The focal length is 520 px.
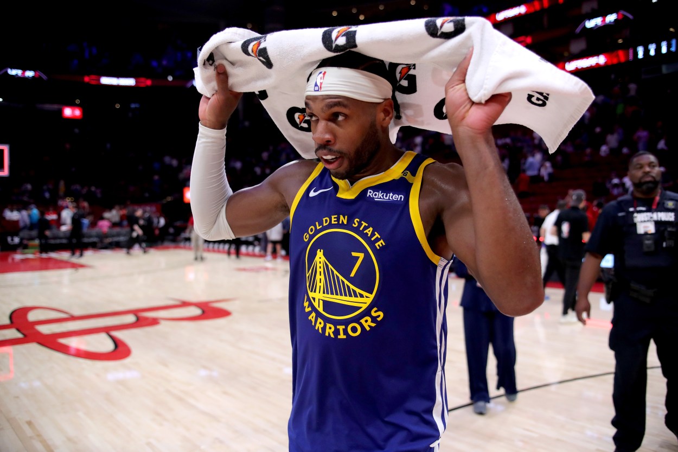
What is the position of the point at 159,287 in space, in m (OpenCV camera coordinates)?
(-3.54, 1.22, 10.20)

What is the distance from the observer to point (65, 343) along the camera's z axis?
6027 mm

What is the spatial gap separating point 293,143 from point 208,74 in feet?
1.26

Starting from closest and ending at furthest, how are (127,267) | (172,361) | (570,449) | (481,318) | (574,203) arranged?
(570,449) < (481,318) < (172,361) < (574,203) < (127,267)

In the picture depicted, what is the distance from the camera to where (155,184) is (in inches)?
990

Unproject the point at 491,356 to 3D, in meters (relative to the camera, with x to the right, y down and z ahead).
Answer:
(1.70, 1.45, 5.75)

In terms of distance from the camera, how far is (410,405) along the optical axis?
130cm

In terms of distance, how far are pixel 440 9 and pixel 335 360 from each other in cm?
2428

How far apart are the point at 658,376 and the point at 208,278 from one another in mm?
8986

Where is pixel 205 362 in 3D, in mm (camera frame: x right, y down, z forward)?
(-1379, 1415, 5355)

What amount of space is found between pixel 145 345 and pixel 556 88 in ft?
19.1

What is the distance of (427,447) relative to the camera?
4.25ft

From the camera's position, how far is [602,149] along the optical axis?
14.5 meters

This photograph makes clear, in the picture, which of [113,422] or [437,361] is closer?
[437,361]

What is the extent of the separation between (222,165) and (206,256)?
15930 millimetres

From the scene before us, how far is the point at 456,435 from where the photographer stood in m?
3.69

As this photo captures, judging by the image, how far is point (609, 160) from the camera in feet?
46.7

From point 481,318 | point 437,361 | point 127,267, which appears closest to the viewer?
point 437,361

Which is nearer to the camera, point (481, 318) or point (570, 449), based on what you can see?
point (570, 449)

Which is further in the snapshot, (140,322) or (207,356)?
(140,322)

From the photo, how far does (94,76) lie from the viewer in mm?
26922

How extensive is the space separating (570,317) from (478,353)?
379 centimetres

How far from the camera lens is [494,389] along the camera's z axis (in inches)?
184
